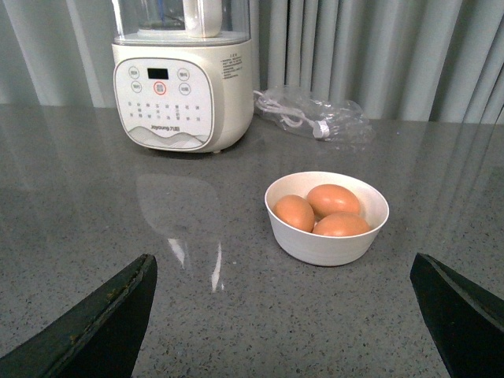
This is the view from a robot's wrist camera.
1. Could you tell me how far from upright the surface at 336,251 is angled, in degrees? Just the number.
17
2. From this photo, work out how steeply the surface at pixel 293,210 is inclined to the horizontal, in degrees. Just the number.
14
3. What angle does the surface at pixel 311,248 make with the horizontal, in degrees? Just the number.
74
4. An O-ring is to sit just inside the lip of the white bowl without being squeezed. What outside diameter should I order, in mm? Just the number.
108
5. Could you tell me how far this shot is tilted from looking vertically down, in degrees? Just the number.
60
